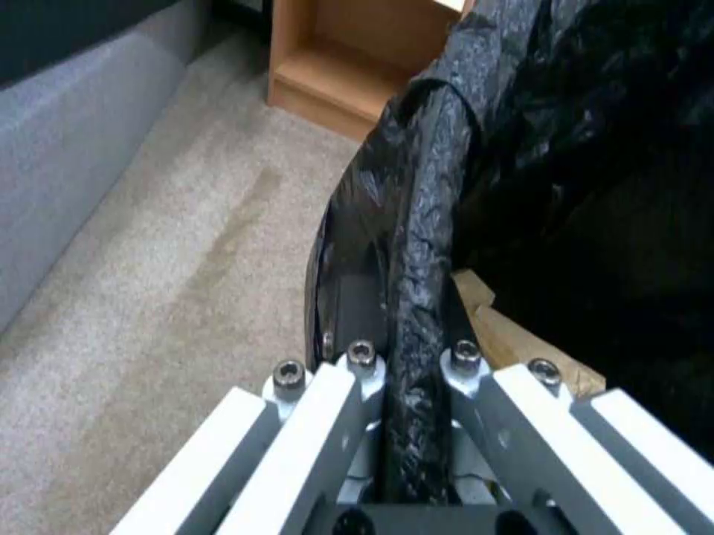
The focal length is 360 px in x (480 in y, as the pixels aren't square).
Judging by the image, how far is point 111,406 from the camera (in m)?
0.402

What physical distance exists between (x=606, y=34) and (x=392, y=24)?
3.066ft

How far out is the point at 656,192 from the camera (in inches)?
7.80

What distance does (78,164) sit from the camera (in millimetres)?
482

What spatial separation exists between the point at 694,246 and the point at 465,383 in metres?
0.186

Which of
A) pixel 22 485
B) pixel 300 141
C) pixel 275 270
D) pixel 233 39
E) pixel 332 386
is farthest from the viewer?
pixel 233 39

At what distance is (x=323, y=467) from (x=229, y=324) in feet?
1.514

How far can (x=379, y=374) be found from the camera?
9.7cm

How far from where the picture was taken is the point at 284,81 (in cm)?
84.2

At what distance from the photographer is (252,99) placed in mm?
860

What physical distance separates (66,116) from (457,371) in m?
0.542

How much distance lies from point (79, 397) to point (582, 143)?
1.647ft

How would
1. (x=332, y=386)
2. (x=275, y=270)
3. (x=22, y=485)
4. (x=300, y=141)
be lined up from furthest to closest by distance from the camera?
(x=300, y=141) > (x=275, y=270) > (x=22, y=485) > (x=332, y=386)

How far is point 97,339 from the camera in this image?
1.447 ft

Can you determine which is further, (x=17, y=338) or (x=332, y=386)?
(x=17, y=338)

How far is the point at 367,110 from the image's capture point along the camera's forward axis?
33.12 inches

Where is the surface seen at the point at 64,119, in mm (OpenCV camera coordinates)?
(-358, -134, 440)

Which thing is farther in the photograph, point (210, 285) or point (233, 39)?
point (233, 39)

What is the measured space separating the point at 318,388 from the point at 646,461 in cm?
6.4

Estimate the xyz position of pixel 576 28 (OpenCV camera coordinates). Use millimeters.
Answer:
(100, -81, 165)

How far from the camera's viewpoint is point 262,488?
63 millimetres

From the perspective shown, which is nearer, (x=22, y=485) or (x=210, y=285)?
(x=22, y=485)

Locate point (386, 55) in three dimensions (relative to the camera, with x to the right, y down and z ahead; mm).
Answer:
(85, -454, 1048)
